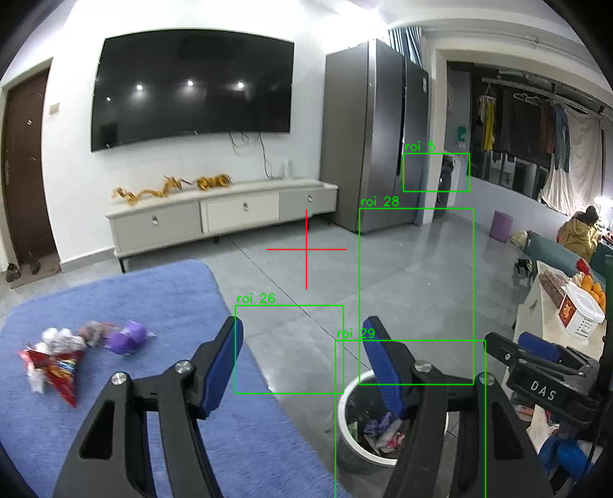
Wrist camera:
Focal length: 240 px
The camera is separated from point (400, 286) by 4.3 feet.
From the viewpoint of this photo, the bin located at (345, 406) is 1.3 feet away.
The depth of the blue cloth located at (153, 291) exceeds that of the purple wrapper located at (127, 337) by 0.4 feet.
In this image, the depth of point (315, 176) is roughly 7.2 feet.
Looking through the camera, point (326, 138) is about 6.6 feet away.
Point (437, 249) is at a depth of 6.1 feet.
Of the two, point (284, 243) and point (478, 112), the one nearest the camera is point (284, 243).
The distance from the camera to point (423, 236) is 7.0 feet.
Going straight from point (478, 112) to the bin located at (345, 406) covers 12.9 feet.
